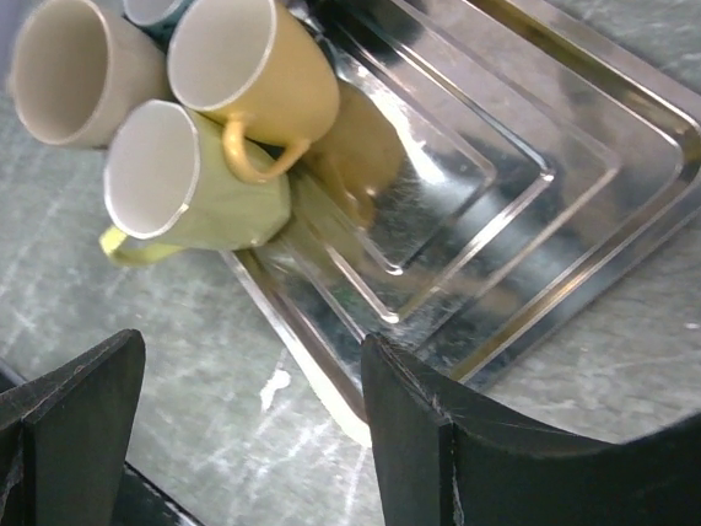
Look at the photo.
Which way in the image, up or down, should the robot move the steel tray @ 521,157 to put it at the mug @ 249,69? up
Along the horizontal axis of the image, is the steel tray @ 521,157 left or right of the mug? right
In the direction the gripper is pointing, would moving 41 centimetres take the fingertips beyond the steel tray @ 521,157? yes
